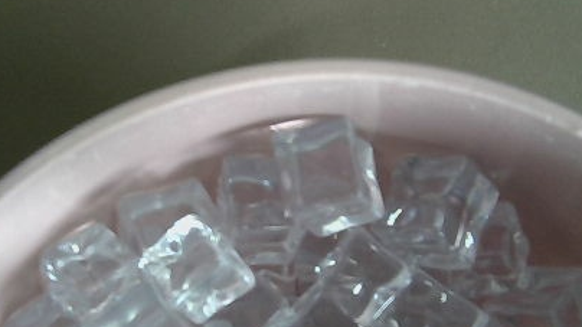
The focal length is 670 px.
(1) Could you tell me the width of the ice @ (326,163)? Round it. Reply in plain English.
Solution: Somewhere near 2 cm.
